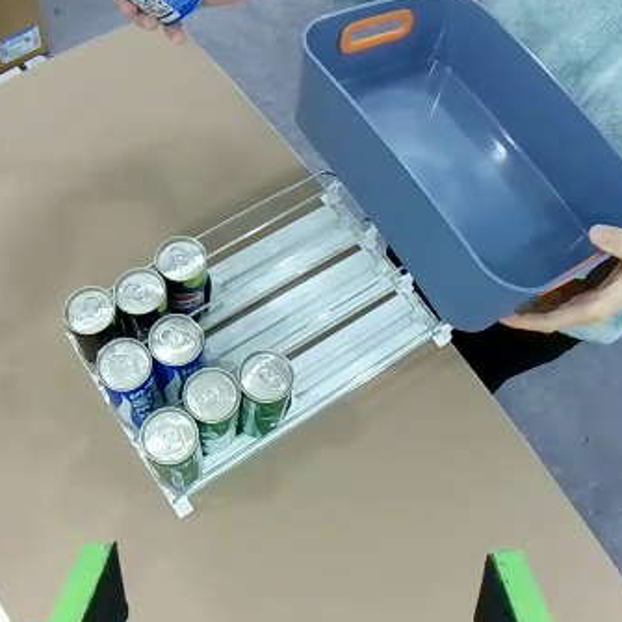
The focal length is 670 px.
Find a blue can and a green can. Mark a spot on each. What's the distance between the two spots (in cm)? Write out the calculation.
Blue can: pixel (125, 361), depth ~ 59.4 cm
Green can: pixel (264, 377), depth ~ 60.3 cm
Offset across the image ~ 12.7 cm
Depth offset = 60.3 - 59.4 = 0.9 cm
Distance = sqrt(offset across the image**2 + depth offset**2) = sqrt(12.7**2 + 0.9**2) = 12.7 cm
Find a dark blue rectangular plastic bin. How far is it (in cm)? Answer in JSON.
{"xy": [459, 145], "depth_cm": 58.9}
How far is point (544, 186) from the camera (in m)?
0.580
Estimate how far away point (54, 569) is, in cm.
66.1
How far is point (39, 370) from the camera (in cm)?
73.2
